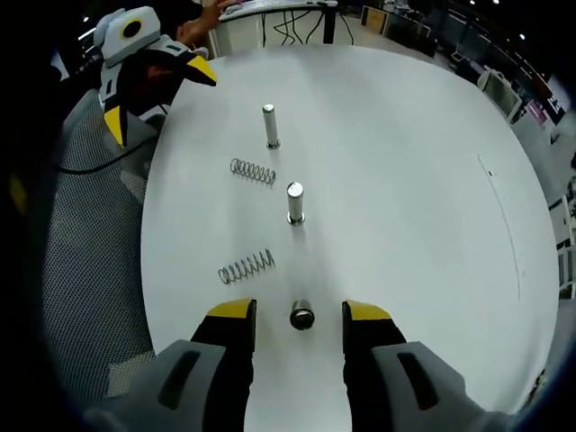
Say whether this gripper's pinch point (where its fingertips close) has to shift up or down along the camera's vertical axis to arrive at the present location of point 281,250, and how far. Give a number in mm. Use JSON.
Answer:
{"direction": "up", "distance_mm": 32}

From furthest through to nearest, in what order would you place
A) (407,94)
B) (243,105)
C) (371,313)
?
(407,94) > (243,105) > (371,313)

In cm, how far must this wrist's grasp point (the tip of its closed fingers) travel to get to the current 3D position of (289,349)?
6.1

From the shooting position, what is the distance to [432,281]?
0.529 ft

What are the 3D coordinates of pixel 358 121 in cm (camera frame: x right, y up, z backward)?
(9.1, 14.1, -23.7)

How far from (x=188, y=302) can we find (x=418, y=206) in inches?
10.82

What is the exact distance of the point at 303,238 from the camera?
0.180 meters

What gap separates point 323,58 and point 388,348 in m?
0.500

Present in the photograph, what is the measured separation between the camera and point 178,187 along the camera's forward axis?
203 mm

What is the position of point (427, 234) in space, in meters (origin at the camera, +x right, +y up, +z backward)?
(0.152, -0.017, -0.179)

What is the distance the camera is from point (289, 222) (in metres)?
0.186

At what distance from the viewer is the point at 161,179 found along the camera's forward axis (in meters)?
0.209

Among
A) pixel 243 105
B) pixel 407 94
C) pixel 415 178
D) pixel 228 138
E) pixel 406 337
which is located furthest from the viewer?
pixel 407 94

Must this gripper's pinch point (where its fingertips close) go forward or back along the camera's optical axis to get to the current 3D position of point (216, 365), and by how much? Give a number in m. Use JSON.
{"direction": "back", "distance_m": 0.077}

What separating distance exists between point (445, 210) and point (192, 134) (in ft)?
1.204

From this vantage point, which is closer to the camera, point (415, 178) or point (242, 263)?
point (242, 263)

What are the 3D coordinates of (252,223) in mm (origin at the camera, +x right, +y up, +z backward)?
(-42, -4, -186)

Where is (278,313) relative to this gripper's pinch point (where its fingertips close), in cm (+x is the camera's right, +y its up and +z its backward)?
(-1.9, -2.3, -3.1)

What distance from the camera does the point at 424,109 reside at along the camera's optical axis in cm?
26.2

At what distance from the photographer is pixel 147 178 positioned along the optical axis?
21.8 centimetres

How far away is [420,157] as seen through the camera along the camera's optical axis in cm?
21.7

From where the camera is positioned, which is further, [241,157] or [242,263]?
[241,157]

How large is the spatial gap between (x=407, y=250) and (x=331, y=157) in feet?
0.441

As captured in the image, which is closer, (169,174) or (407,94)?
(169,174)

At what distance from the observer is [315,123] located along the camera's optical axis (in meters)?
0.233

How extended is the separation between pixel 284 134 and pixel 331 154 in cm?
6.5

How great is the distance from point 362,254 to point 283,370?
136 mm
